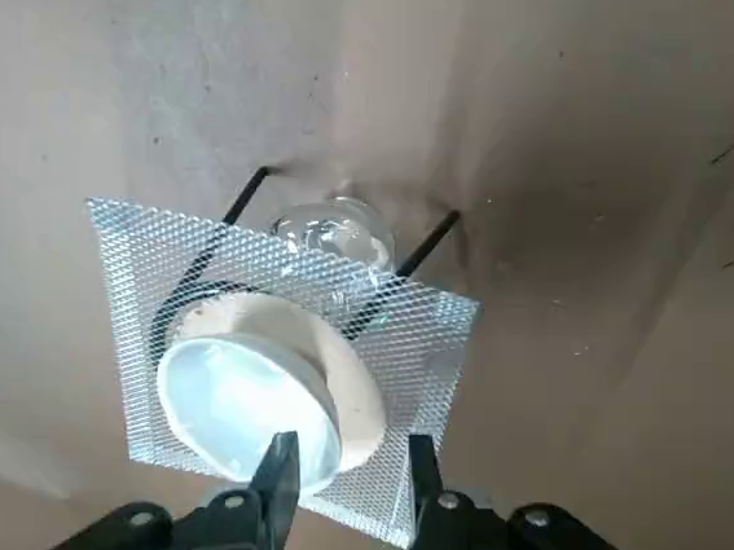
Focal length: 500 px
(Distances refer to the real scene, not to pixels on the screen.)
> Q: distance between the point at 435,430 and the point at 597,130?
15.8 cm.
> Roughly how much farther back than the point at 597,130 is the point at 484,272?
4.9 cm.
> Quick one: how much further out is the point at 220,139 than the point at 435,430?
12.2 cm.
> Report the point-to-point distance between the point at 572,302 and the point at 220,139.
21.5 cm.
> Judging from the image, how far is the point at 484,272 from the point at 482,267?
0.3 cm.
